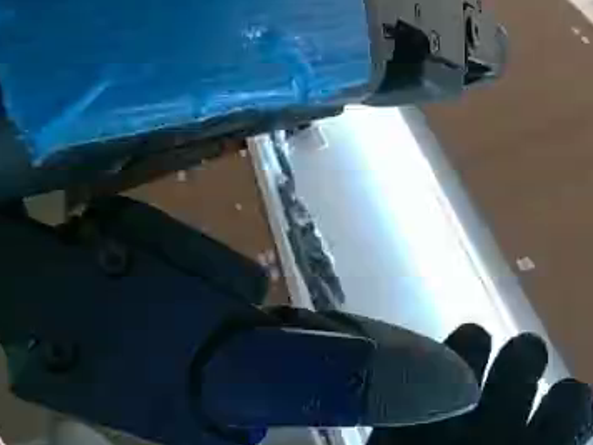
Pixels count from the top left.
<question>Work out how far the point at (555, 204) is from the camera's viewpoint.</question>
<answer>Maybe 2.38 m.</answer>
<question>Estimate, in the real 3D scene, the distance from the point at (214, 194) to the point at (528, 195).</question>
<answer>I'd say 1.21 m.</answer>
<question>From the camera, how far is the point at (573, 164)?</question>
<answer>The point at (573, 164) sits about 2.45 m away.</answer>
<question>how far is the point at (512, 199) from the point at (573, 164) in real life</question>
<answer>The distance is about 0.29 m.</answer>
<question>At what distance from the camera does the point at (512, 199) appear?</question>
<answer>2.45 m, roughly.</answer>
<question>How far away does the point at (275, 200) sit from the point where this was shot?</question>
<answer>The camera is 2.55 m from the point at (275, 200).</answer>
